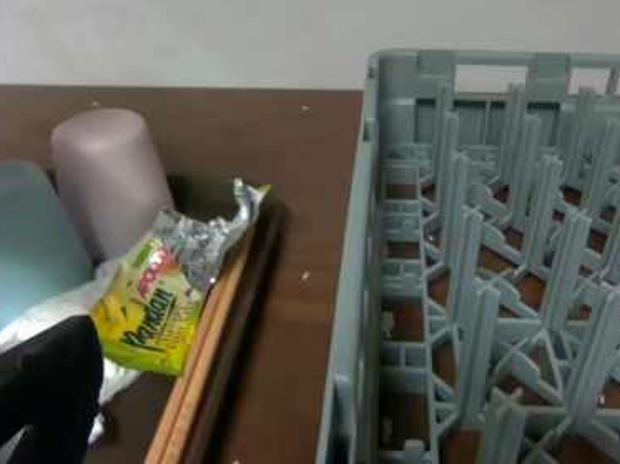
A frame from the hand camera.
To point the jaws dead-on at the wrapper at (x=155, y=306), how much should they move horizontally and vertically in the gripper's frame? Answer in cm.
left: 12.4, down: 12.7
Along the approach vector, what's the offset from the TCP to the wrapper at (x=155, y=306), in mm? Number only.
168
